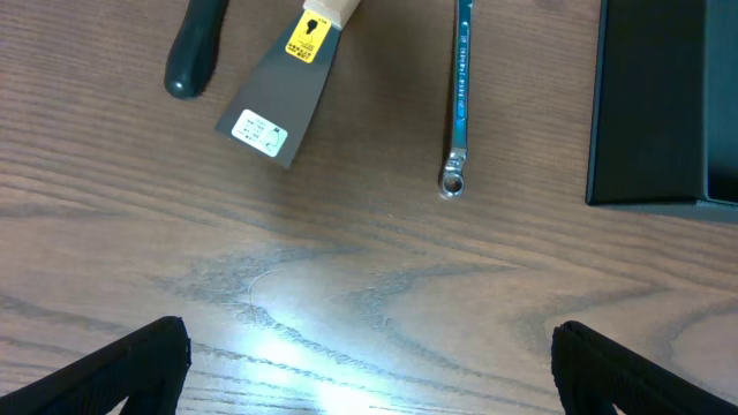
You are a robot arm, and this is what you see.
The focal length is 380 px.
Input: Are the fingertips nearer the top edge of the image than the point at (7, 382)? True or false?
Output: true
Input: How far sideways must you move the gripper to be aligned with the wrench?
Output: right by 5.2 centimetres
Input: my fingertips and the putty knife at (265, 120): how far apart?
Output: 17.0 centimetres
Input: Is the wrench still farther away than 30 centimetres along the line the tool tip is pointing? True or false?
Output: false
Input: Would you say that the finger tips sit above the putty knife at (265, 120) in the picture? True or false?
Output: false
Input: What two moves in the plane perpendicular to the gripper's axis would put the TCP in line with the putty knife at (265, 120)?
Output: left by 6.4 centimetres, up by 2.0 centimetres
